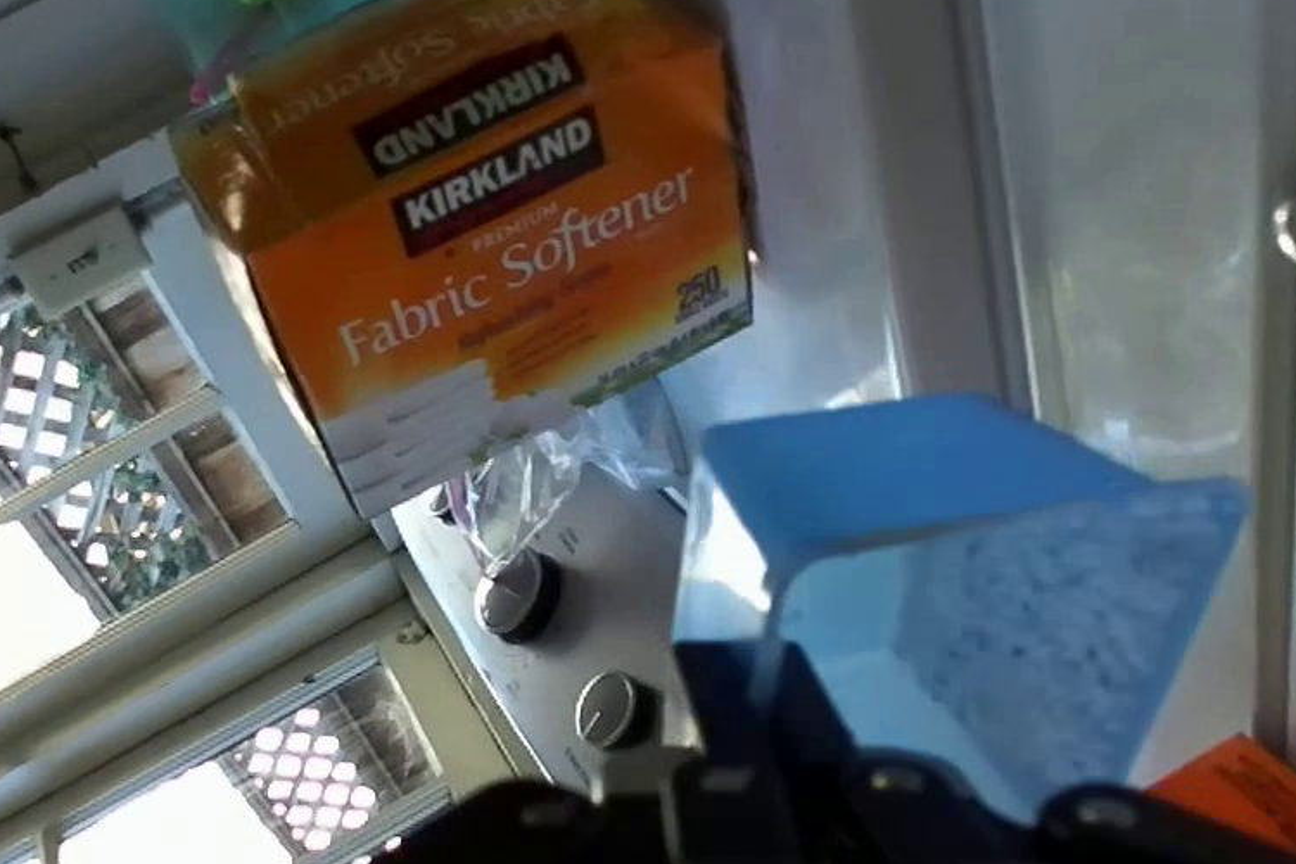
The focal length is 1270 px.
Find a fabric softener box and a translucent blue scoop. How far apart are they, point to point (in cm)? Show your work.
Fabric softener box: at (512, 235), depth ≈ 45.1 cm
Translucent blue scoop: at (925, 470), depth ≈ 16.5 cm
Difference across the image ≈ 12.1 cm
Depth difference = 45.1 − 16.5 = 28.6 cm
Straight-line distance = √(difference across the image² + depth difference²) = √(12.1² + 28.6²) = 31.1 cm
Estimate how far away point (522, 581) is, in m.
0.913
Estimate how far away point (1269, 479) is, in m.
0.306
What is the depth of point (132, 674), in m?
1.498
